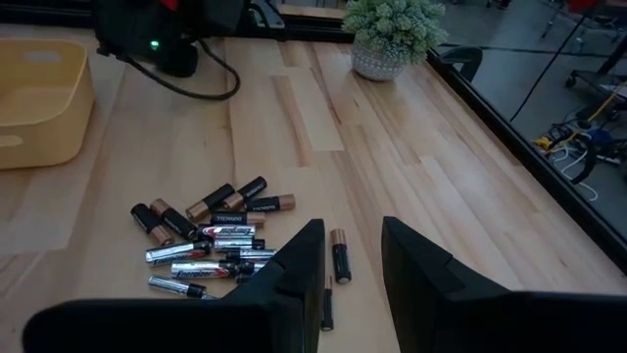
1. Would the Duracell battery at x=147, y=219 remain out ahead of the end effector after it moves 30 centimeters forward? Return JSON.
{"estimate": false}
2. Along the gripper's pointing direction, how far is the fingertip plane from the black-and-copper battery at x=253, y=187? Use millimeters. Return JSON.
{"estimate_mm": 198}
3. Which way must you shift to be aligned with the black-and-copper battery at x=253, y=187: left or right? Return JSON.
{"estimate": "left"}
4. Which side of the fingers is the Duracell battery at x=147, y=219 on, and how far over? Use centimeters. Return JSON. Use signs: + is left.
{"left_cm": 15.6}
